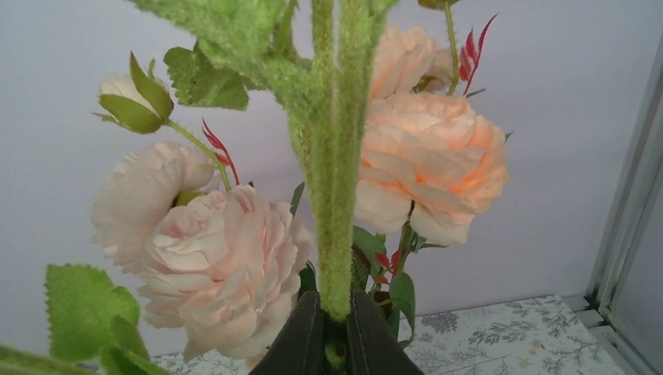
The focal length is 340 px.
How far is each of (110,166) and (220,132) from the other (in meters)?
0.141

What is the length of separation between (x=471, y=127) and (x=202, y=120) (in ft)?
1.059

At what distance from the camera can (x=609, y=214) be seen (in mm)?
478

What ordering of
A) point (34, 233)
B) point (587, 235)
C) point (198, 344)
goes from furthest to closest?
point (587, 235), point (34, 233), point (198, 344)

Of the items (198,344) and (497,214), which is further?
(497,214)

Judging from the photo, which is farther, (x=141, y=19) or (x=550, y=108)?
(x=550, y=108)

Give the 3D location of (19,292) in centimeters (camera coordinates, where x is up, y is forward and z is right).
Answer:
(-15.1, 49.3, -46.4)

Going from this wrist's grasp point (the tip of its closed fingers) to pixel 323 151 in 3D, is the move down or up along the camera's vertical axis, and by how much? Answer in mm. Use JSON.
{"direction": "up", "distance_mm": 42}

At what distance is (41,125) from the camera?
368 mm

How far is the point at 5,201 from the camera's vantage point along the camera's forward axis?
418mm

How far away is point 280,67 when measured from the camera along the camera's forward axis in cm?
6.4

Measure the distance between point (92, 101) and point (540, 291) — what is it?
68.3cm

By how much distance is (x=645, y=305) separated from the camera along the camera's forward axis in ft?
1.532

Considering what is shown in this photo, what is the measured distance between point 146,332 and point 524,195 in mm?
623

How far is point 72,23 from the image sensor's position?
31.8cm

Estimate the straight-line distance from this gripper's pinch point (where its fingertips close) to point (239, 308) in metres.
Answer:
0.055

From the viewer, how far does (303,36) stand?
33.8 cm

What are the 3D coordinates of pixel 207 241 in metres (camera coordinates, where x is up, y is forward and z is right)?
(-0.020, 0.132, -0.049)

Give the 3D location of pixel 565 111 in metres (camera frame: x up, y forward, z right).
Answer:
(0.095, 0.398, 0.279)

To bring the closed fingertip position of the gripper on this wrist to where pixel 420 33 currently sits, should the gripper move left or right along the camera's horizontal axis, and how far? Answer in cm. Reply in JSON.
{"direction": "right", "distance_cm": 4.5}

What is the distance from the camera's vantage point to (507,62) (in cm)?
36.5

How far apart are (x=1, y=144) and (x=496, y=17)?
1.836 ft

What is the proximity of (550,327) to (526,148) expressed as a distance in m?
0.282

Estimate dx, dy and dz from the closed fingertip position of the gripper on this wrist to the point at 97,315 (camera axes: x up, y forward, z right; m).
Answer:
(-0.005, 0.008, -0.075)

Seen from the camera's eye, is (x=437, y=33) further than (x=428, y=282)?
No

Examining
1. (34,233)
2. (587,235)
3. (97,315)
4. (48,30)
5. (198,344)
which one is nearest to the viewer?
(97,315)

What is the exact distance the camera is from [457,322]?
53.4cm
